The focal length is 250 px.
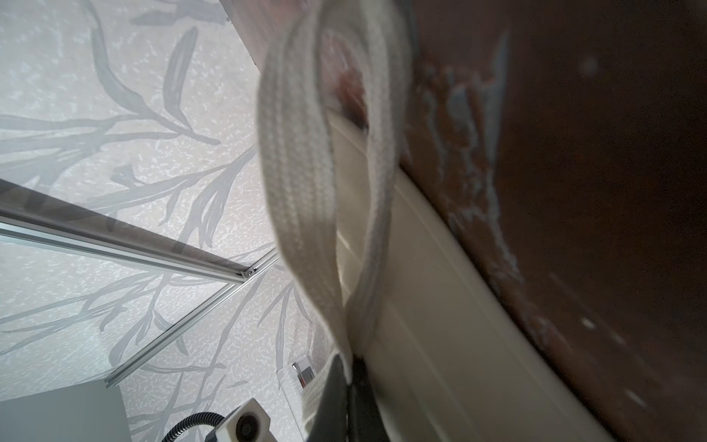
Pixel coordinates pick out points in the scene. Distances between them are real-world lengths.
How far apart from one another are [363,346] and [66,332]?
2.766ft

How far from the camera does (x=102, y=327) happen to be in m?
0.63

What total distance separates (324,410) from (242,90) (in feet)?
1.46

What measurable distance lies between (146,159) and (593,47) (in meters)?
0.51

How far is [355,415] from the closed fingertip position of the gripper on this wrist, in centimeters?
3.0

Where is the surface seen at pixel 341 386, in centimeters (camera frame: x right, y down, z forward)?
(-0.1, 4.7, 7.6)

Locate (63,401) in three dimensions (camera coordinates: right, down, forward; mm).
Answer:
(-794, 473, 701)

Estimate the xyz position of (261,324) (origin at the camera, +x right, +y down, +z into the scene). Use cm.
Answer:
(-27.3, 31.3, 82.0)

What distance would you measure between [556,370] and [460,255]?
44 mm

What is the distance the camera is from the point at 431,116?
0.06m

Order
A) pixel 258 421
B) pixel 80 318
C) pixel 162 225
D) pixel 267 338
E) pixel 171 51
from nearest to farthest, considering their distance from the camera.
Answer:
pixel 258 421 < pixel 171 51 < pixel 162 225 < pixel 80 318 < pixel 267 338

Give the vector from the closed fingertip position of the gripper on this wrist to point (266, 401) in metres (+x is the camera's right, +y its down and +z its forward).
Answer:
(-0.236, 0.455, 0.658)

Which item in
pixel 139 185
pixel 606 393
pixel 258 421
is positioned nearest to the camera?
pixel 606 393

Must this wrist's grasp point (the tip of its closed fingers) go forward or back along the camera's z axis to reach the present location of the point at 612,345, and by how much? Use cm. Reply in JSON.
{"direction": "back", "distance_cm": 4.5}

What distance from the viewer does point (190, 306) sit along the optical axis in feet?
2.66

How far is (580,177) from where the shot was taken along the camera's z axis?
3.5 cm

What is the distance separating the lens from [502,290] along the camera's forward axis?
0.08m

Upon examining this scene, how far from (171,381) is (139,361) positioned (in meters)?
0.13

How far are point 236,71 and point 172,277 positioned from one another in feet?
1.73

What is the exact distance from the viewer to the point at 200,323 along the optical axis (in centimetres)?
85.3

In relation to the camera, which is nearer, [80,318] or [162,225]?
[162,225]

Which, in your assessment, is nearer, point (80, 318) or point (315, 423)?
point (315, 423)

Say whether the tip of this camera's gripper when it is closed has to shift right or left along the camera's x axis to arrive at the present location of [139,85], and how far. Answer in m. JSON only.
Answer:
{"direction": "left", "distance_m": 0.266}

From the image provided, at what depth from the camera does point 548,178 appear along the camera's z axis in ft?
0.13

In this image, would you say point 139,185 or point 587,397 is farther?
point 139,185

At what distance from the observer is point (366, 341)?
0.272 ft

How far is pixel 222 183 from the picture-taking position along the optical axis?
1.716ft
